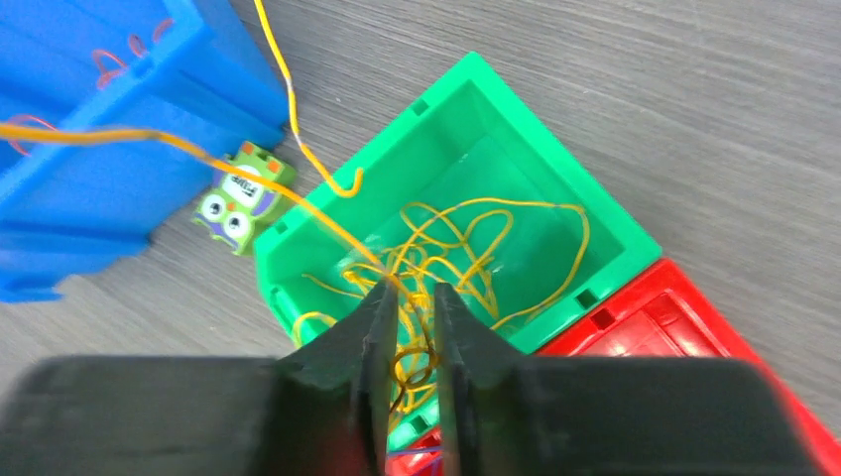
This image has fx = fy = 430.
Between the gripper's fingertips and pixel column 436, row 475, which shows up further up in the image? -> the gripper's fingertips
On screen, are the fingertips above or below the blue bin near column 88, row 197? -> below
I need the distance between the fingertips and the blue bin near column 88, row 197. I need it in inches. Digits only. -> 8.9
